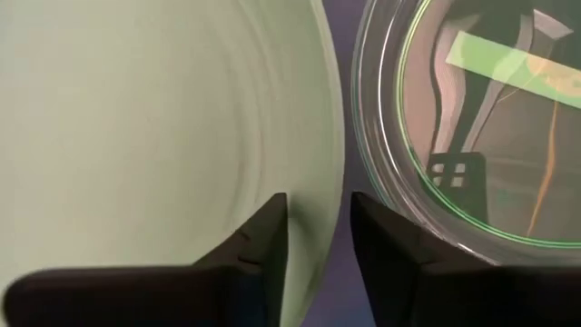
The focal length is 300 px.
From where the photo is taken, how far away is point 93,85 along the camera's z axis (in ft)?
0.482

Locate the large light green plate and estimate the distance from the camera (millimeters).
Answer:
(155, 136), 145 millimeters

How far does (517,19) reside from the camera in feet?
0.348

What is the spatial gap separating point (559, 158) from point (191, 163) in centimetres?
15.5

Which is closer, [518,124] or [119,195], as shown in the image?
[518,124]

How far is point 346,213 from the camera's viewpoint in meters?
0.134

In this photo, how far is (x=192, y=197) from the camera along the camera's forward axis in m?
0.147

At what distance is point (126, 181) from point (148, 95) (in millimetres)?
46

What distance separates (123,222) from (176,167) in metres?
0.044

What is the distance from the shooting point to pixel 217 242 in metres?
0.148

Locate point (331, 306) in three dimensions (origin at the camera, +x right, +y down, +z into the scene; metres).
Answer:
(0.021, 0.069, 0.142)

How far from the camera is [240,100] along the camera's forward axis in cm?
13.4

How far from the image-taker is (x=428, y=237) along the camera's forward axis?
7.1cm

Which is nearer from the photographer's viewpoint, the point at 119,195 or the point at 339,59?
the point at 339,59

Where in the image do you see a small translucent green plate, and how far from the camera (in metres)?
(472, 118), 0.115 metres

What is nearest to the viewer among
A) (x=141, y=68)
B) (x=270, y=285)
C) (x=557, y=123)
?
(x=270, y=285)

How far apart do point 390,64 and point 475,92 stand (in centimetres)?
3.4

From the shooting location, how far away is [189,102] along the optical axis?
139 millimetres

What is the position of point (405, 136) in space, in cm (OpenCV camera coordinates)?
(4.8, -1.2, 12.1)
